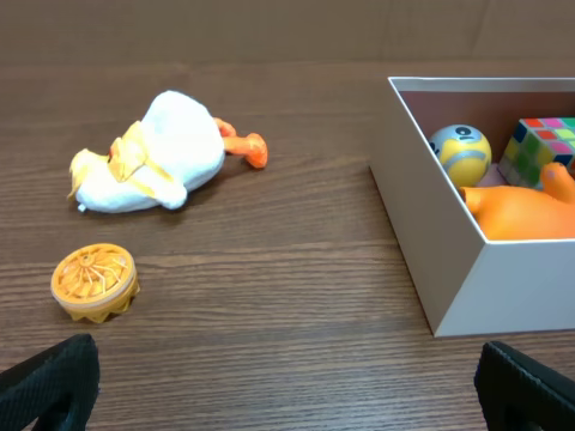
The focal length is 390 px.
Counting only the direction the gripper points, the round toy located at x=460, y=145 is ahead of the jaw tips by 25.3 centimeters.
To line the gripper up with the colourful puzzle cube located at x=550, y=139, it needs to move 22.3 centimeters to the right.
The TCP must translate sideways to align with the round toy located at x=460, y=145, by 14.5 centimeters to the right.
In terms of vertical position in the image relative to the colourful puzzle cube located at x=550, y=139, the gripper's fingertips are further down.
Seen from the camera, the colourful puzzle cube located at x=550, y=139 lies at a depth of 33.1 centimeters.
